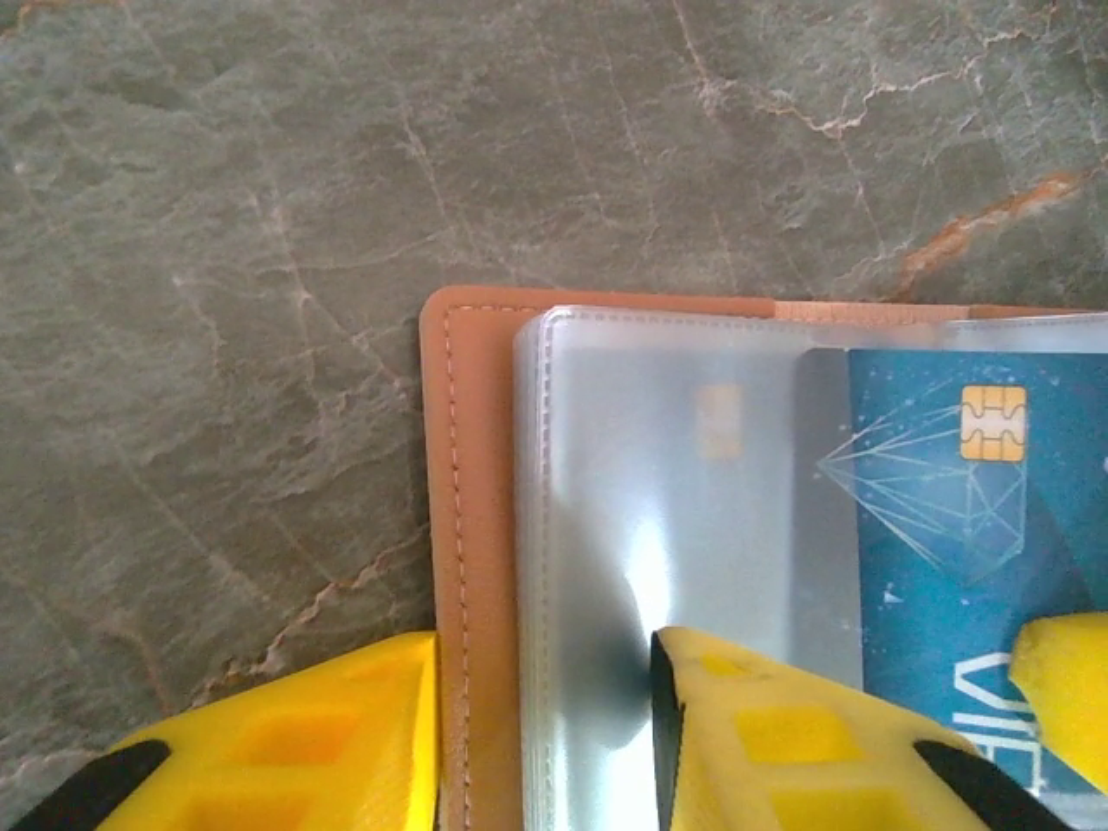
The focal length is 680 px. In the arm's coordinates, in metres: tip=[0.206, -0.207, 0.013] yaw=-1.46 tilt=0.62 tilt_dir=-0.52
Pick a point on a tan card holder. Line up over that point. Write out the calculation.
Tan card holder: at (461, 520)
Spot straight below the gripper: (554, 669)
Gap right in the image ~ -0.012 m
Gap up in the image ~ 0.020 m
Image right, in the arm's axes = (cos(yaw), sin(yaw)) = (cos(-1.46), sin(-1.46)) = (0.111, -0.994)
Image up, in the arm's axes = (-sin(yaw), cos(yaw)) = (0.994, 0.111)
Move = gap right * image right + gap up * image up = -0.012 * (0.111, -0.994) + 0.020 * (0.994, 0.111) = (0.019, 0.014) m
Goal = tip + move = (0.206, -0.207) + (0.019, 0.014) = (0.225, -0.193) m
Distance to move = sqrt(0.019**2 + 0.014**2) = 0.024 m
Lined up before moving (within 0.02 m)? 0.024 >= 0.02, so no
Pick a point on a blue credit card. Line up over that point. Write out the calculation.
Blue credit card: at (970, 520)
Spot straight below the gripper: (554, 669)
Gap right in the image ~ 0.060 m
Gap up in the image ~ 0.018 m
Image right, in the arm's axes = (cos(yaw), sin(yaw)) = (cos(-1.46), sin(-1.46)) = (0.111, -0.994)
Image up, in the arm's axes = (-sin(yaw), cos(yaw)) = (0.994, 0.111)
Move = gap right * image right + gap up * image up = 0.060 * (0.111, -0.994) + 0.018 * (0.994, 0.111) = (0.025, -0.058) m
Goal = tip + move = (0.206, -0.207) + (0.025, -0.058) = (0.231, -0.265) m
Distance to move = sqrt(0.025**2 + (-0.058)**2) = 0.063 m
Lined up before moving (within 0.02 m)? 0.063 >= 0.02, so no
